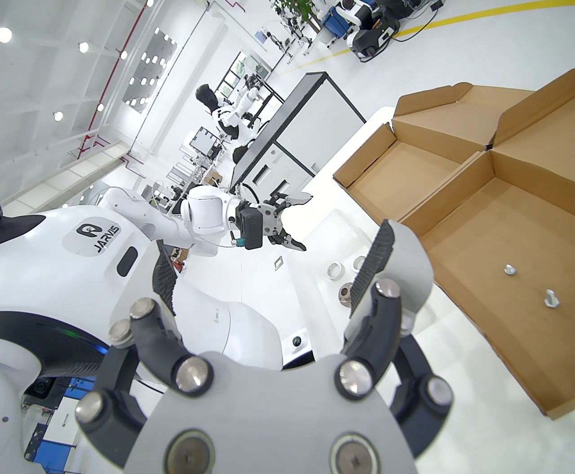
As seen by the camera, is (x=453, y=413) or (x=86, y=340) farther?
(x=86, y=340)

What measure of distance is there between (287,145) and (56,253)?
0.916 metres

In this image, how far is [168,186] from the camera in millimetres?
5457

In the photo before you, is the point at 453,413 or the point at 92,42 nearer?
the point at 453,413

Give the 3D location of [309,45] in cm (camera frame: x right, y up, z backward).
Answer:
(66.2, 365.4, -416.3)

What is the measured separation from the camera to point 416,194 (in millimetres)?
483

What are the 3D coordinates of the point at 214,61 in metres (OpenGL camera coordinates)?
(-1.268, 3.377, -4.276)

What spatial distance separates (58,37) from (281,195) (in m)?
5.134

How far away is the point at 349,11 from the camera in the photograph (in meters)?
2.869

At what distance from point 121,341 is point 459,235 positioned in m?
0.486

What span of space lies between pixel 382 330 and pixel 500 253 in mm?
402

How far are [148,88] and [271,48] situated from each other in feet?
9.107

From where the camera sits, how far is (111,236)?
1.195 ft

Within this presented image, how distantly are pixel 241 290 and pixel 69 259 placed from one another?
222.4 centimetres

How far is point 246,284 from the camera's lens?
93.49 inches

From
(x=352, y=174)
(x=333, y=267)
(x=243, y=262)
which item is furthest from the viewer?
(x=243, y=262)

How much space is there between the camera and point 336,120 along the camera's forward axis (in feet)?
3.400

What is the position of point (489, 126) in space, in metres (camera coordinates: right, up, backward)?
(0.409, 0.192, -0.376)

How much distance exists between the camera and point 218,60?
4.272 meters

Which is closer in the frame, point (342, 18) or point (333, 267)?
point (333, 267)

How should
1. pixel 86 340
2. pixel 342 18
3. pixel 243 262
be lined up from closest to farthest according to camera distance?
pixel 86 340 → pixel 243 262 → pixel 342 18

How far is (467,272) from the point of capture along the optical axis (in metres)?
0.332

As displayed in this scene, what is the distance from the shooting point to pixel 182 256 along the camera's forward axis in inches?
178.58
